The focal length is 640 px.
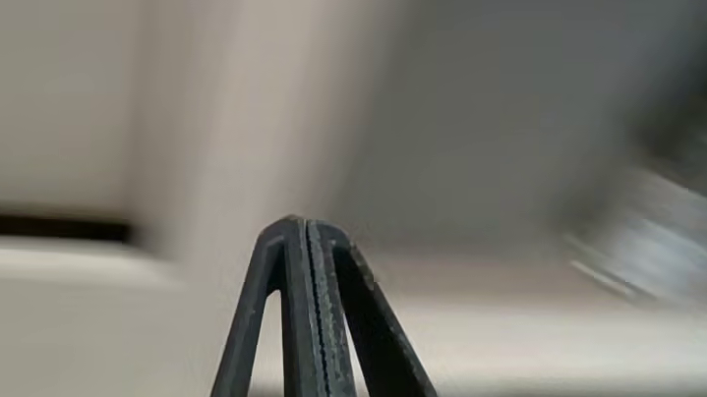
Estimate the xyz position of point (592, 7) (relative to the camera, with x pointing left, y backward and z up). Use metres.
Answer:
(-0.125, -0.375, 0.101)

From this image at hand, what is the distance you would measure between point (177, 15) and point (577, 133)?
1.105 feet

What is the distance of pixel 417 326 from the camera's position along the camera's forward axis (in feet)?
1.488

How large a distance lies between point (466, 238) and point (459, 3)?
8.47 inches

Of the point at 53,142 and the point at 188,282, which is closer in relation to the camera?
the point at 53,142

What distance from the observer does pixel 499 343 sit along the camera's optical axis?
0.469m

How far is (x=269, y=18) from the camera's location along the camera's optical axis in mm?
195

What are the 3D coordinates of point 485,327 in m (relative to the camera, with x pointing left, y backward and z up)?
(-0.094, -0.475, -0.095)

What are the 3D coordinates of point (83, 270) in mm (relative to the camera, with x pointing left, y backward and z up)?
(110, -245, -29)

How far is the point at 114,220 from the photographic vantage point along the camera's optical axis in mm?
238

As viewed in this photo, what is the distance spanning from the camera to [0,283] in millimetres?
232

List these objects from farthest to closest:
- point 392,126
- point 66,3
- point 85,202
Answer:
point 392,126 → point 85,202 → point 66,3

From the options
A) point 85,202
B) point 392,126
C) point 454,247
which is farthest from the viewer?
point 454,247

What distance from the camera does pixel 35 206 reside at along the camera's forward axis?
223mm

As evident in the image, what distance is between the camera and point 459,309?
479 millimetres

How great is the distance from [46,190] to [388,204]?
0.888 feet

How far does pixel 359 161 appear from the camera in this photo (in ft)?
1.357

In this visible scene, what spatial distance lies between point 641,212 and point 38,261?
1.402ft

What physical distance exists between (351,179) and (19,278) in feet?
0.769

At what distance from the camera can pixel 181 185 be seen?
0.751 ft

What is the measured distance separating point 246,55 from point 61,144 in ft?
0.236

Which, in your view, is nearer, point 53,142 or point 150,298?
point 53,142
